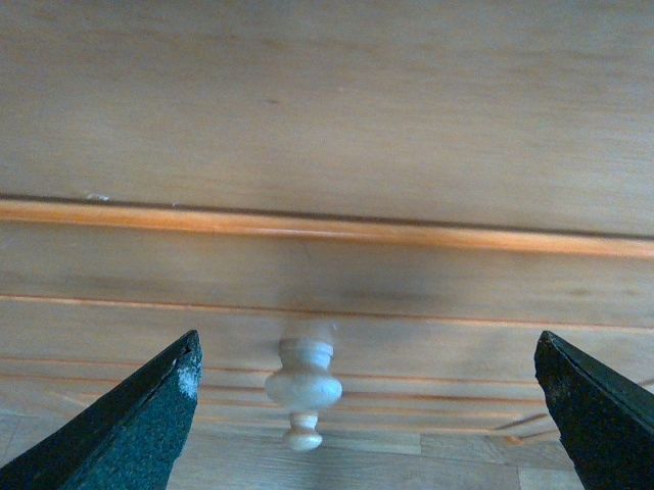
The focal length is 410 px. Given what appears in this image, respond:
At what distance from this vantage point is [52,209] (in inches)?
2.93

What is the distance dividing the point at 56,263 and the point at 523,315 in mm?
115

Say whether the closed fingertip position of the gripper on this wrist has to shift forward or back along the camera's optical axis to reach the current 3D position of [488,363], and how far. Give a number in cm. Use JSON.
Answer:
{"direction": "forward", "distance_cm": 4.3}

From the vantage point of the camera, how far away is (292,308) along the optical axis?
0.359 feet

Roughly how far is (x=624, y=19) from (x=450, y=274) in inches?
2.09

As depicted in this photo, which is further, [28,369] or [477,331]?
[28,369]

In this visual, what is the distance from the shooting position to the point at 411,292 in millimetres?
95

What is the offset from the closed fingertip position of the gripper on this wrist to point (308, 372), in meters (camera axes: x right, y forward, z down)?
(-0.014, 0.025, 0.015)

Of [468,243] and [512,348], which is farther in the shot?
[512,348]

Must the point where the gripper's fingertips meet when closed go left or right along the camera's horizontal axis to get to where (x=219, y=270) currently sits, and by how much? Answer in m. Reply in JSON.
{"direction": "left", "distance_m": 0.032}

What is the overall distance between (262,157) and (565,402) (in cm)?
8.2

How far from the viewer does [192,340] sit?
0.297 ft

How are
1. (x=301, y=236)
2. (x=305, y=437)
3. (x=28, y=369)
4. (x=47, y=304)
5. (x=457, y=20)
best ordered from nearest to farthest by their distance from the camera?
(x=457, y=20)
(x=301, y=236)
(x=47, y=304)
(x=28, y=369)
(x=305, y=437)

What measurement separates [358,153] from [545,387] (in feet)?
0.243

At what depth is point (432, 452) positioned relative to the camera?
1.398 feet

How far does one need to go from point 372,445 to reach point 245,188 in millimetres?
423

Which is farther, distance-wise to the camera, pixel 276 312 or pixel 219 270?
pixel 276 312

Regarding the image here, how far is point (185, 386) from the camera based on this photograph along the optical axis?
0.089 m

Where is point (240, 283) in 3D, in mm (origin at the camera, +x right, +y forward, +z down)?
(-21, 96, 8)

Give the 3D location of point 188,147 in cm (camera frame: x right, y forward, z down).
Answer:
(-2.1, 6.2, -1.6)

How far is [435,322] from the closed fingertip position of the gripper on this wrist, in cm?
2.5

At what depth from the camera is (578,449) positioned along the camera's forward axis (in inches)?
3.33

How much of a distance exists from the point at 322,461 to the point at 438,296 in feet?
1.257

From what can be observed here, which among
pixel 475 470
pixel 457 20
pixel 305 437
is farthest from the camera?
pixel 475 470

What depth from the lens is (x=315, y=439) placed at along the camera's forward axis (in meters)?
0.255

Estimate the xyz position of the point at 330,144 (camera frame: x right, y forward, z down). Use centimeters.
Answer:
(0.0, 6.0, -1.6)

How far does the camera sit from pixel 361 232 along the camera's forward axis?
7.6 centimetres
